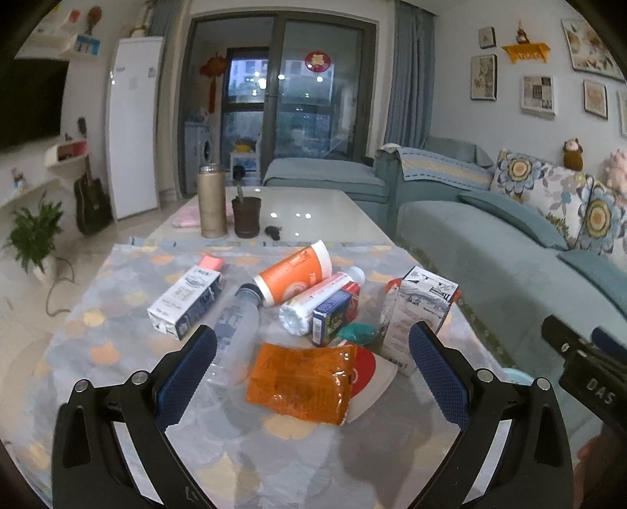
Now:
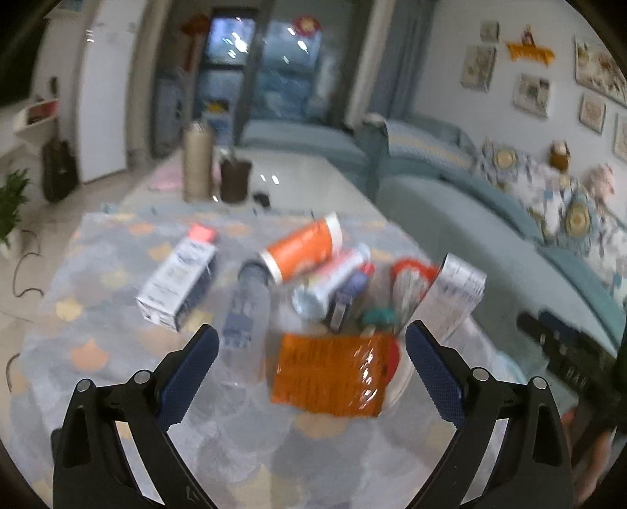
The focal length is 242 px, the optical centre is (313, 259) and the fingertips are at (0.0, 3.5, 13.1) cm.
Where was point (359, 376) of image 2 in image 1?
[326, 384]
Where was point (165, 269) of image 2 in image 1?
[174, 289]
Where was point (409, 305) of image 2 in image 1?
[385, 319]
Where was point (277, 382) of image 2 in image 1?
[251, 384]
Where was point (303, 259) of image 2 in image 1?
[293, 281]
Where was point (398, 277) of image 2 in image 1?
[387, 294]
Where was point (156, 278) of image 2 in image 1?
[165, 296]
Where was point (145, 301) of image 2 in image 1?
[154, 312]
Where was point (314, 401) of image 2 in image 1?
[282, 404]
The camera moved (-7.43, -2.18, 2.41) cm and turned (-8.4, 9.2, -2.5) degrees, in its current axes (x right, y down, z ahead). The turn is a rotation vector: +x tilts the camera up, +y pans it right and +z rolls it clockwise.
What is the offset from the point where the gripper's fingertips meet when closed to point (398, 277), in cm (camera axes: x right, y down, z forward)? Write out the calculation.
Same point in image 1: (387, 294)
Lens distortion: small
Without the rotation = (387, 294) rotated by (8.4, -9.2, 2.5) degrees = (345, 260)
Shift in x = 345 − 398 = -53 px
Pixels from centre = 345 − 313 = 32 px
Depth = (focal length × move right − pixels from centre × move ahead) ÷ shift = (242 × (-7.43) − 32 × 2.41) ÷ (-53) = (-1798.06 − 77.12) ÷ (-53) = -1875.18 ÷ (-53) = 35.4 cm
Right of the camera ≈ 13.0 cm
Down from the camera ≈ 2.6 cm
Offset = (right, down, depth) − fingertips = (13.0, 2.6, 35.4) − (0.0, 3.5, 13.1) = (13.0, -0.9, 22.3) cm
Between the fingers? no
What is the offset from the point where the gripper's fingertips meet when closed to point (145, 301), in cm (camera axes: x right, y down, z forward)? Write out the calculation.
Same point in image 1: (154, 312)
Lens distortion: too large to triangulate
Estimated depth ≈ 21.1 cm
Right of the camera ≈ -18.2 cm
Down from the camera ≈ 4.5 cm
Offset = (right, down, depth) − fingertips = (-18.2, 4.5, 21.1) − (0.0, 3.5, 13.1) = (-18.2, 1.0, 8.0) cm
Between the fingers? no
